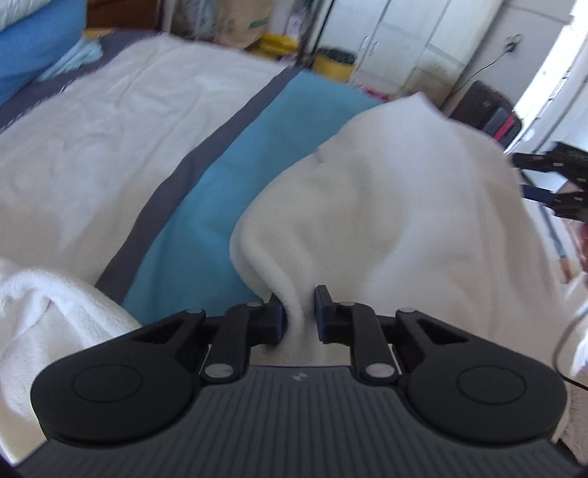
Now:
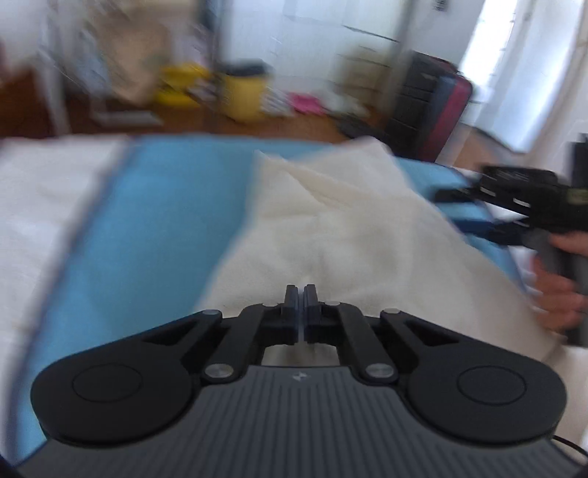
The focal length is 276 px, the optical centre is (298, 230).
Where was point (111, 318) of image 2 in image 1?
[307, 146]
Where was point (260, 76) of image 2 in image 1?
[348, 65]
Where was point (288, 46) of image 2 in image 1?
[376, 47]
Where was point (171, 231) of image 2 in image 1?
[340, 122]
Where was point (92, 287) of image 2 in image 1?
[289, 129]
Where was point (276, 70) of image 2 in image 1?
[362, 64]
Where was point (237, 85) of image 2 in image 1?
[327, 66]
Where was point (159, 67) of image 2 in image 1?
[263, 31]
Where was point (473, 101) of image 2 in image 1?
[518, 137]
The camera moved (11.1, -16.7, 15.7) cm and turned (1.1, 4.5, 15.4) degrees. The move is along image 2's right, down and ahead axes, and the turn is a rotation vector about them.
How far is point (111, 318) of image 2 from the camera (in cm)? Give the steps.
Match in image 1: (307, 146)
Lens distortion: too large to triangulate
Depth by eye ~ 17.9 cm
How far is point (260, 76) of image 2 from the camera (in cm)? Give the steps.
Match in image 1: (348, 65)
Lens distortion: too large to triangulate
Depth by eye ~ 108.9 cm
